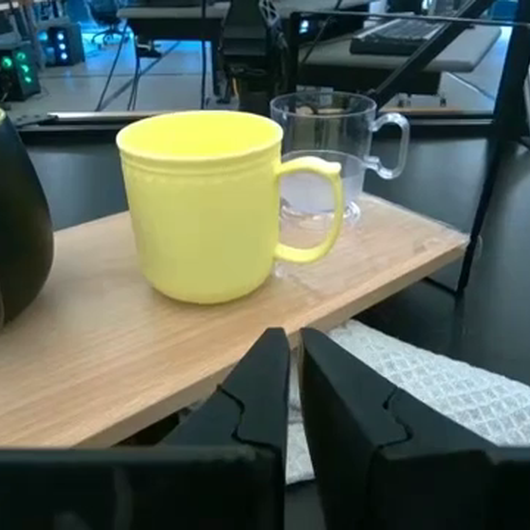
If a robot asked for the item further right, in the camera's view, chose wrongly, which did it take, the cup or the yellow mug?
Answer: The yellow mug
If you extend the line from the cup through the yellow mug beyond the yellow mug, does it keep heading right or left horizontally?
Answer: Left
